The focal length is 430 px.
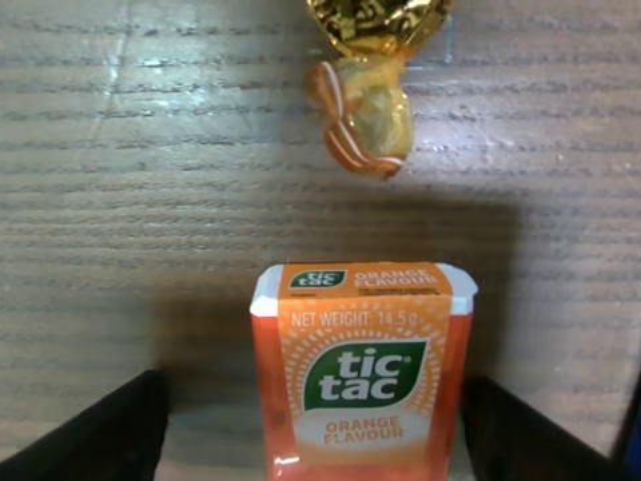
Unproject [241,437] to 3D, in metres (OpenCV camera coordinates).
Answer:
(-0.019, 0.046, 0.101)

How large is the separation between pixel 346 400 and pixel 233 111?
0.06 metres

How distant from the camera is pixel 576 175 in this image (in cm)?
8.1

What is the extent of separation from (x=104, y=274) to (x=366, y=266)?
0.173ft

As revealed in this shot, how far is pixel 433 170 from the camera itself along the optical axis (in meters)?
0.08

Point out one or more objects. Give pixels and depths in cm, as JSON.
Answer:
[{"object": "orange candy box", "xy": [363, 368], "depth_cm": 7.7}, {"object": "gold-wrapped candy", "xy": [363, 92], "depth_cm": 6.9}]

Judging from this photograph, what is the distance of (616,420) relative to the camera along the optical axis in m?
0.10

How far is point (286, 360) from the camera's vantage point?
7.7 cm

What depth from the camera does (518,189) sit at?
81 mm

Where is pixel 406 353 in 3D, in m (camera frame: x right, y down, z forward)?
(0.015, 0.020, 0.077)

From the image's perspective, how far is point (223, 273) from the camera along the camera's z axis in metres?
0.09

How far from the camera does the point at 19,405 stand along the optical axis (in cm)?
9.6

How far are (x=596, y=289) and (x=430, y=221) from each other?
0.04 m

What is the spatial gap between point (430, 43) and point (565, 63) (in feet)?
0.08

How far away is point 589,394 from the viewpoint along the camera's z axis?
0.322 feet
